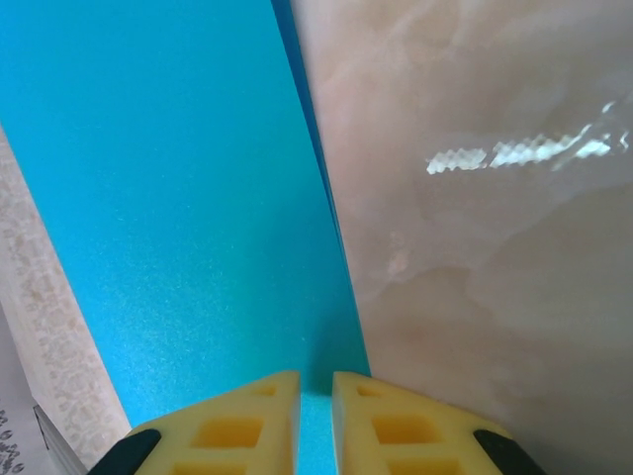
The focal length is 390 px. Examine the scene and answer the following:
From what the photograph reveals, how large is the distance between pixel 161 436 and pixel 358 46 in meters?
0.073

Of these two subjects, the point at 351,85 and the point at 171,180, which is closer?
the point at 351,85

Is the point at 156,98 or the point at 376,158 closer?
the point at 376,158

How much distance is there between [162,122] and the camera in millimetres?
109

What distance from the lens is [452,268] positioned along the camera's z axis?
0.066 metres

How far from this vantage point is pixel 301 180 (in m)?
0.083

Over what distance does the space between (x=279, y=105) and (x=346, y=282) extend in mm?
40

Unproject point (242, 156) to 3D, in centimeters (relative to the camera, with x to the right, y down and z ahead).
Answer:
(-1.8, -2.0, 9.2)

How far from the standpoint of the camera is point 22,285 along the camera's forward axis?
0.374 meters

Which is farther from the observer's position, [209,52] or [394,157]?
[209,52]

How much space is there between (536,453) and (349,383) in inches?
1.37

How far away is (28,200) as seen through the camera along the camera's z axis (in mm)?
263

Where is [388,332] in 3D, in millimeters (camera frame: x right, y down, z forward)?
(14, 18, 78)

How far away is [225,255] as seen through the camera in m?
0.107

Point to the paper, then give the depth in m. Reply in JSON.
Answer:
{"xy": [178, 198], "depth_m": 0.114}

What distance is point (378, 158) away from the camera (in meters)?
0.070

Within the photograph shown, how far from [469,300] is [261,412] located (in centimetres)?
4.2

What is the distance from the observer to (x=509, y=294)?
0.060 metres
